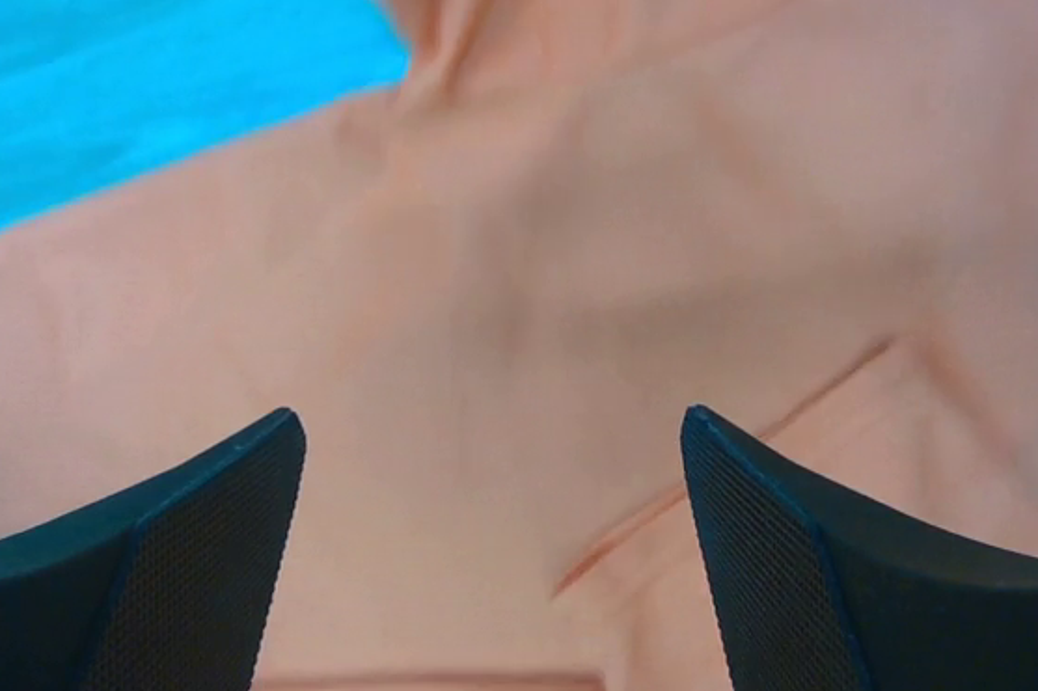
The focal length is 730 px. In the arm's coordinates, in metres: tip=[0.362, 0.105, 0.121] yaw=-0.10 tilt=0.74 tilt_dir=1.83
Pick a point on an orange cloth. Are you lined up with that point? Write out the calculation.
Orange cloth: at (746, 146)
Where the gripper would land, going straight down: (593, 329)
Error right in the picture ≈ 0.046 m
Error up in the picture ≈ 0.060 m
Picture right, in the arm's axes = (cos(yaw), sin(yaw)) = (cos(-0.10), sin(-0.10)) = (0.995, -0.100)
Picture up, in the arm's axes = (-sin(yaw), cos(yaw)) = (0.100, 0.995)
Move = error right × picture right + error up × picture up = 0.046 × (0.995, -0.100) + 0.060 × (0.100, 0.995) = (0.052, 0.055) m
New position = tip + move = (0.362, 0.105) + (0.052, 0.055) = (0.414, 0.160) m
Distance to move = √(0.052² + 0.055²) = 0.076 m
Lined up (within 0.02 m)? 0.076 ≥ 0.02, so no
